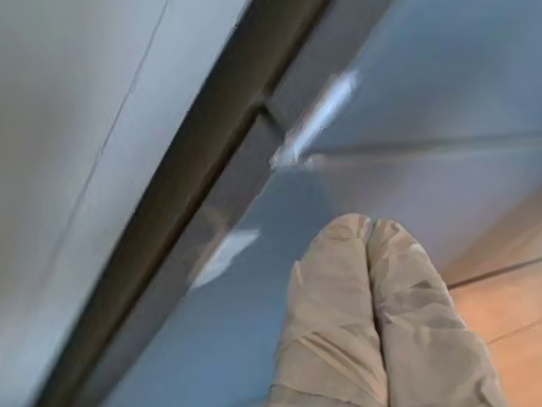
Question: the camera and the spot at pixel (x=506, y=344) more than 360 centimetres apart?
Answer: No.

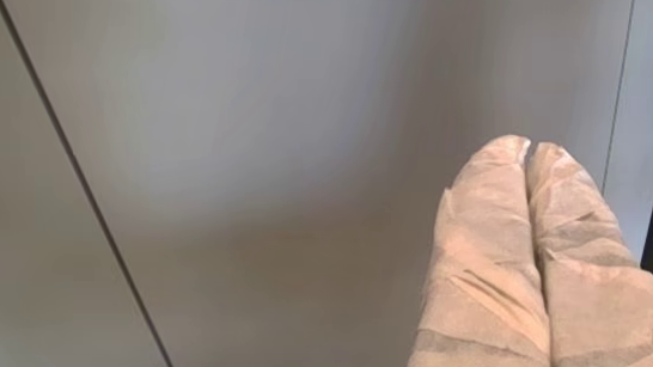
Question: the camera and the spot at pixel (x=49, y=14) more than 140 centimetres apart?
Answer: No.

